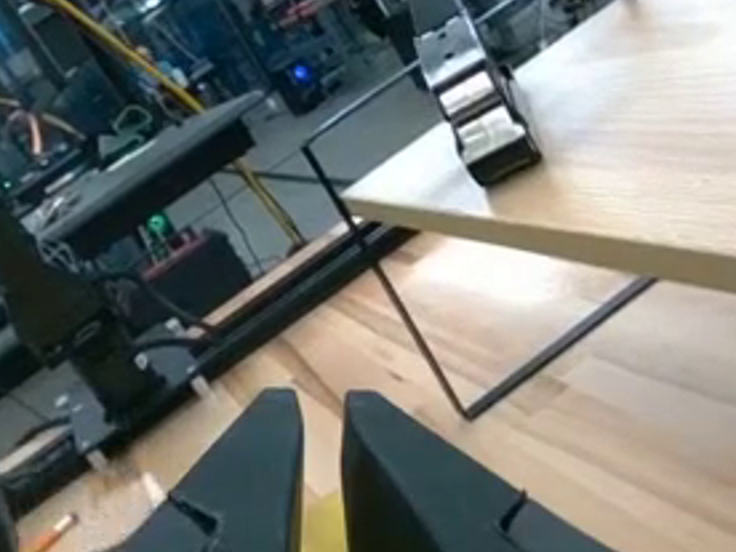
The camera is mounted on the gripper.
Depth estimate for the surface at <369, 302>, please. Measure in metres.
Approximately 0.714 metres.
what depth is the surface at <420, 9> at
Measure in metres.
Close to 0.369 metres.
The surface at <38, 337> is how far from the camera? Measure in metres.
The depth is 0.686 metres.
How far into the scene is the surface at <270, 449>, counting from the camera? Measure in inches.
Close to 3.4 inches.
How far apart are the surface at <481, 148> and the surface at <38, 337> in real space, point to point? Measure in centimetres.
About 48.6 centimetres apart.
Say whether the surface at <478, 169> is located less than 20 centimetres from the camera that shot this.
no
